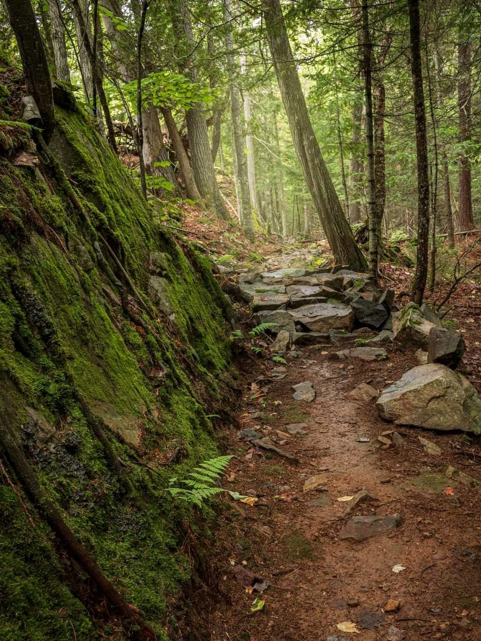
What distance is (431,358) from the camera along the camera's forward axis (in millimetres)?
6073

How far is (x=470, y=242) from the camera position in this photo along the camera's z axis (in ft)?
54.7

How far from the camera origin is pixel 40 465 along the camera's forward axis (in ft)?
6.87

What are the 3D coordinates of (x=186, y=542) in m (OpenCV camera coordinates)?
(-0.34, 1.40, 2.71)

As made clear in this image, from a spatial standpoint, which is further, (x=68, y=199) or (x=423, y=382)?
(x=423, y=382)

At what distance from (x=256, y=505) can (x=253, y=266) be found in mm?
10202

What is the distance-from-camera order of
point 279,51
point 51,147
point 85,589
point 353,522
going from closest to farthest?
point 85,589 < point 353,522 < point 51,147 < point 279,51

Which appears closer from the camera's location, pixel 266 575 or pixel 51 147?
pixel 266 575

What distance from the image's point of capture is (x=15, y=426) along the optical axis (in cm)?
207

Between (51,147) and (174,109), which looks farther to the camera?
(174,109)

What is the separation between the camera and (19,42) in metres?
3.74

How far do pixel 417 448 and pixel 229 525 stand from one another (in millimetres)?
2433

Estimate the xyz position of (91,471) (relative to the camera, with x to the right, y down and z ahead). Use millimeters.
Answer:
(-808, 825, 2372)

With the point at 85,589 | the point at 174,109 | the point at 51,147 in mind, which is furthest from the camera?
the point at 174,109

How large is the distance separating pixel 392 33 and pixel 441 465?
758 cm

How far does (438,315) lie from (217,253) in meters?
6.94

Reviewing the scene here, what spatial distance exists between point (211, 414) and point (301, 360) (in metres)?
3.10

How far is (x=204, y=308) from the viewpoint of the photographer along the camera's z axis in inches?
257

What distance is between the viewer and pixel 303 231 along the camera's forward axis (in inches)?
1662

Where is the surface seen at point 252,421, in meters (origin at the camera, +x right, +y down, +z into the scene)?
(0.15, 1.28, 5.42)

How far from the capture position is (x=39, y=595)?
5.44 feet

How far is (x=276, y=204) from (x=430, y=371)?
3842 centimetres

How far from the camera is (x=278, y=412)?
5.79 meters
